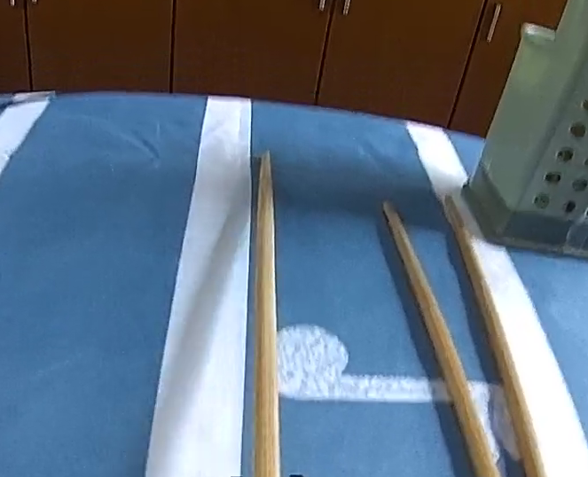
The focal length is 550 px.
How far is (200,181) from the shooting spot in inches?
10.54

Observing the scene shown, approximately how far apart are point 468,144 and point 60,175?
0.848ft

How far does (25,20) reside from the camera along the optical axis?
3.906ft

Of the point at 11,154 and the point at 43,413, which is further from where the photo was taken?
the point at 11,154

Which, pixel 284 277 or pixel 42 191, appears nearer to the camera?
pixel 284 277

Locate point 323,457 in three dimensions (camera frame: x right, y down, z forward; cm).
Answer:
(0.9, 6.6, 15.6)

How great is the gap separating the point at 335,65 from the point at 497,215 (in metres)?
1.17

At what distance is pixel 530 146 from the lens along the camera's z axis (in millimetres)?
242

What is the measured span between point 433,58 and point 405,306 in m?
1.28

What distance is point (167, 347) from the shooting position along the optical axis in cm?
18.2

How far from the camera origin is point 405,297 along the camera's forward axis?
224 millimetres

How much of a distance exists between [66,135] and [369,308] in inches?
7.81

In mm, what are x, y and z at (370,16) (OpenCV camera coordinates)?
(189, -561, 1275)

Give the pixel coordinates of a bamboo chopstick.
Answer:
[265, 333]

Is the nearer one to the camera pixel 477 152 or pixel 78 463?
pixel 78 463

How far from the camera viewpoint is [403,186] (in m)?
0.30

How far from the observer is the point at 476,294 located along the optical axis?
9.21 inches

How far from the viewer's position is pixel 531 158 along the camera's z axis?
0.24 meters
